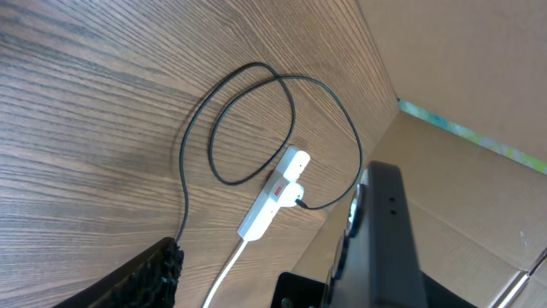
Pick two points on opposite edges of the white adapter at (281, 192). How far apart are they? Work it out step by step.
Actual span ~ 20.7 cm
Edges: (253, 240), (306, 153)
Span in the image = sqrt((306 - 253)**2 + (240 - 153)**2) = 102 px
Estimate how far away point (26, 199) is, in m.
0.265
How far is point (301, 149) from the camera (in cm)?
56.6
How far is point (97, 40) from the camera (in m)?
0.242
